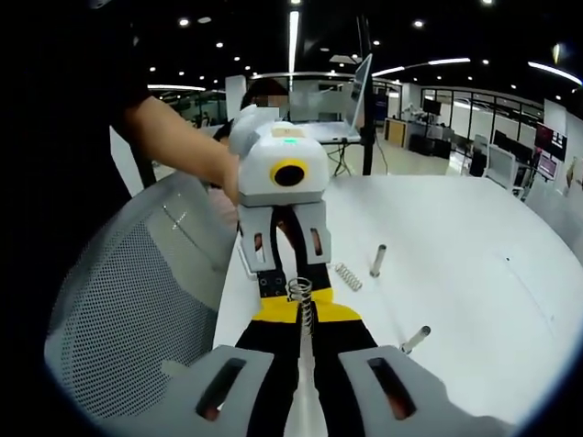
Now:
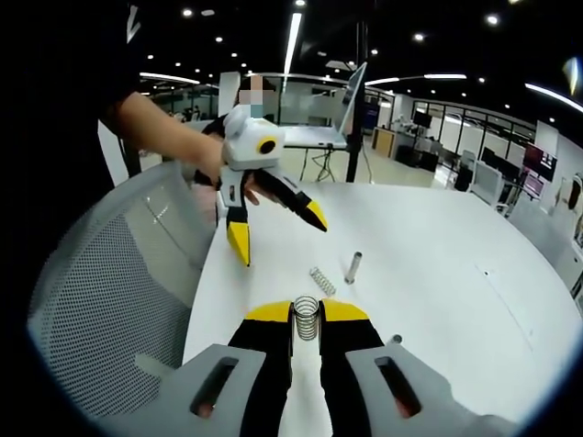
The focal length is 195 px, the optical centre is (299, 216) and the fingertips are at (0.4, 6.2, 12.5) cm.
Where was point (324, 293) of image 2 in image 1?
[350, 288]
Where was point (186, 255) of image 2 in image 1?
[209, 259]
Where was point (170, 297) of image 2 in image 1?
[195, 302]
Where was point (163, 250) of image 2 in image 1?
[185, 254]
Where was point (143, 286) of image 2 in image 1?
[167, 292]
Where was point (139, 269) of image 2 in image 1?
[161, 275]
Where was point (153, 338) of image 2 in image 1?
[179, 342]
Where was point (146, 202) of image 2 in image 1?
[164, 209]
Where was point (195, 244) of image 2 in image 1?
[217, 248]
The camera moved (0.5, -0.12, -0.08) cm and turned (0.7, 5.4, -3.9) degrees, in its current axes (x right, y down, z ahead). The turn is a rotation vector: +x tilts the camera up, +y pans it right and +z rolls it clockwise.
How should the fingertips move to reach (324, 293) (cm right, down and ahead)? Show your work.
Match in image 1: (350, 288)
Lens distortion: small
Corrected for the turn = (350, 288) rotated by (-0.7, -5.4, 3.9) degrees = (326, 292)
Disparity in x = 326 - 324 = 2 px, too small to triangulate
Depth by eye ≈ 27.0 cm
Right of the camera ≈ 3.6 cm
Down from the camera ≈ 11.3 cm
From the fingertips = (right, down, depth) - fingertips = (3.6, 11.3, 27.0) - (0.4, 6.2, 12.5) = (3.2, 5.1, 14.5) cm
Is that point where the fingertips would close? no
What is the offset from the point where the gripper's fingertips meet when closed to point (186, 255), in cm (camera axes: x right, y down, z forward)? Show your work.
Match in image 1: (209, 259)
Lens distortion: too large to triangulate
Depth by eye ≈ 28.1 cm
Right of the camera ≈ -18.8 cm
Down from the camera ≈ 6.5 cm
From the fingertips = (right, down, depth) - fingertips = (-18.8, 6.5, 28.1) - (0.4, 6.2, 12.5) = (-19.2, 0.3, 15.6) cm
Is that point where the fingertips would close? no
